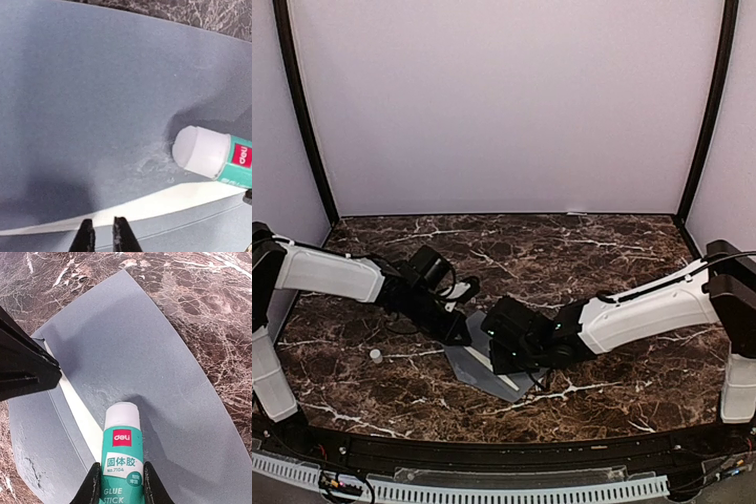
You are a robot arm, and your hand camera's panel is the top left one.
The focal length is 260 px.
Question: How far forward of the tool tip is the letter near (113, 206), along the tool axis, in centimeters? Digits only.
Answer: 1.7

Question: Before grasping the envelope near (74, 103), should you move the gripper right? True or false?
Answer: False.

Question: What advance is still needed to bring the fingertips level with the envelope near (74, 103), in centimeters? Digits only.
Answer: 3.1

